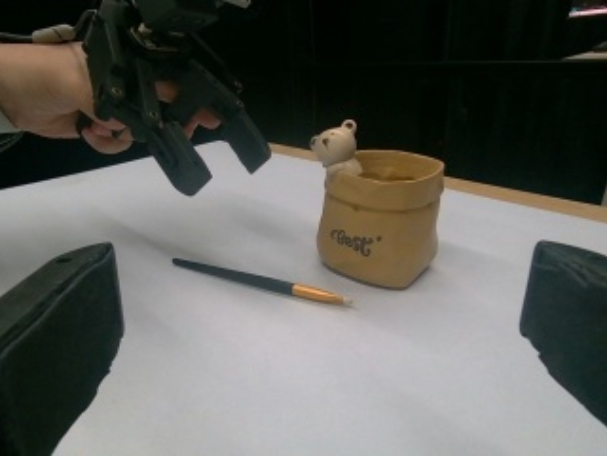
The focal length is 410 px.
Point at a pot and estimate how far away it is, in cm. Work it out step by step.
Pixel: (378, 221)
Opposite edges: (323, 209), (437, 226)
Size in the image = √((437 - 323)² + (226 - 209)²) = 115 px
True size ≈ 7.7 cm
Distance = focal length · true size / size in the image = 410 · 7.7 / 115 = 27.5 cm
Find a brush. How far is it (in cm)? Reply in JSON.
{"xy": [260, 280], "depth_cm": 28.8}
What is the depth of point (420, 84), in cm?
159.6
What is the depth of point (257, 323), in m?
0.25
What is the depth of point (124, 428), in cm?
18.6
